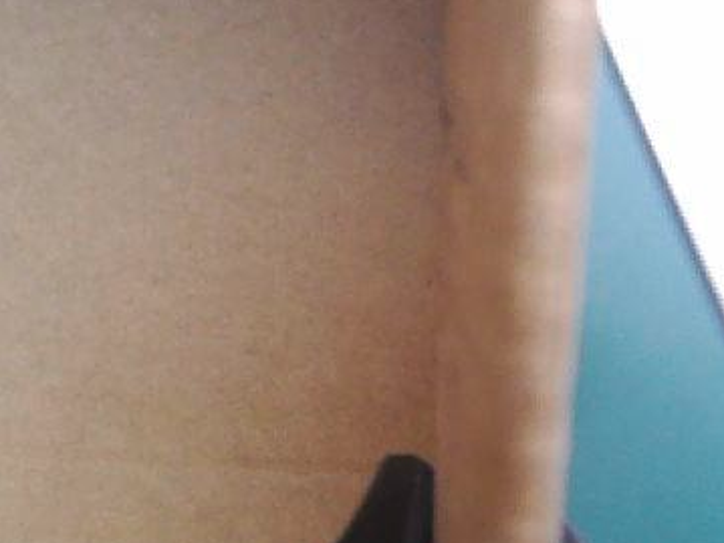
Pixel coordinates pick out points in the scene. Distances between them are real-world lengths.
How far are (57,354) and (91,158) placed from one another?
31 millimetres

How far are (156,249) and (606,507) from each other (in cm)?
9.7

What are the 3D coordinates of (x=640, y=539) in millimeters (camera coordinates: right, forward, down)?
(54, 189, 52)

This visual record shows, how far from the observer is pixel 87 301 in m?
0.159

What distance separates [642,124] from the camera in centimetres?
18.1

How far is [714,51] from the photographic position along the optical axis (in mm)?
180

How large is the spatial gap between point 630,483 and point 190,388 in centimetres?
8.6

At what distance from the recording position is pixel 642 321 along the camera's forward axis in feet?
0.605

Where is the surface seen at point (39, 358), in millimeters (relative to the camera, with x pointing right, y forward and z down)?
(-50, 161, 13)

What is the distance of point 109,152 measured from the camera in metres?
0.155

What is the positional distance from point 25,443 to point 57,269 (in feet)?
0.093

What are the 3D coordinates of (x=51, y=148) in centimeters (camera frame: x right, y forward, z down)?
(-4.7, 15.6, -1.9)

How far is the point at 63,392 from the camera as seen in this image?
0.161 m

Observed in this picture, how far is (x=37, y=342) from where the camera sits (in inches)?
6.32

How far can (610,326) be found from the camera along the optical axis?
0.184 metres

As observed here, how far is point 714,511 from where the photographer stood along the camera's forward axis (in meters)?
0.189

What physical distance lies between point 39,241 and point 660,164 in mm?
109
